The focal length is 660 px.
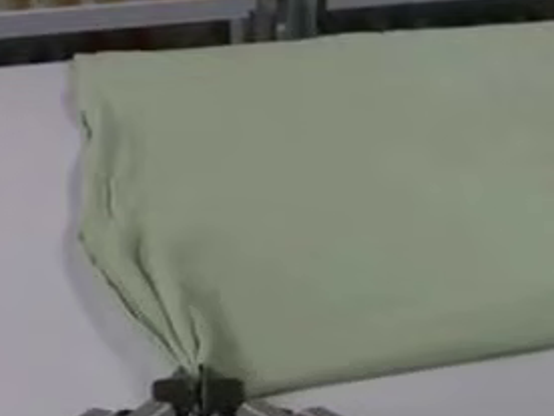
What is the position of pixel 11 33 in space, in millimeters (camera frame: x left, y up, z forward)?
(418, 276, 998)

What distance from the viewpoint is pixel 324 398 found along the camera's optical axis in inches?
10.30

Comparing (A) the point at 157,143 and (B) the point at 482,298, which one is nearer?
(B) the point at 482,298

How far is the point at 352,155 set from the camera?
0.400 metres

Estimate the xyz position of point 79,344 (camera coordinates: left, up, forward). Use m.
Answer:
(0.081, -0.056, 0.261)

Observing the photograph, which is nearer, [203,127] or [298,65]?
[203,127]

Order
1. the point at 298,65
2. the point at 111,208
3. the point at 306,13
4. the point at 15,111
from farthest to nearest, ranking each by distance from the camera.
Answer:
1. the point at 306,13
2. the point at 298,65
3. the point at 15,111
4. the point at 111,208

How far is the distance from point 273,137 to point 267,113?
1.28 inches

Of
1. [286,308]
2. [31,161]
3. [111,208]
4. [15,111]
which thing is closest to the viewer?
[286,308]

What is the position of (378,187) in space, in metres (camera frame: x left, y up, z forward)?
(-0.052, 0.010, 0.371)

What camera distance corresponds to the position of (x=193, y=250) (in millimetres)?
318

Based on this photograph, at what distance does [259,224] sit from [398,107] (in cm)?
16.0

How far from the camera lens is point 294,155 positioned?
39.9cm

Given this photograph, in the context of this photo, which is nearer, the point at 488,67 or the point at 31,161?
the point at 31,161

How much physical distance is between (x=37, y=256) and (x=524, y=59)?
38.5 cm

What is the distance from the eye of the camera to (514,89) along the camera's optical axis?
47.9 centimetres

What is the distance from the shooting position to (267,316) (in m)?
0.282

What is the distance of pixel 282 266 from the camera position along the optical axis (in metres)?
0.312

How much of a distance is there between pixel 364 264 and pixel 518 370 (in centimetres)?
7.9

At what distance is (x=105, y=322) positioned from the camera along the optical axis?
27.3 centimetres

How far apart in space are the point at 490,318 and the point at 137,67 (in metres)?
0.326

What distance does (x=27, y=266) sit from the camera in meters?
0.304

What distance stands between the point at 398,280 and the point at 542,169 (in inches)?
5.19
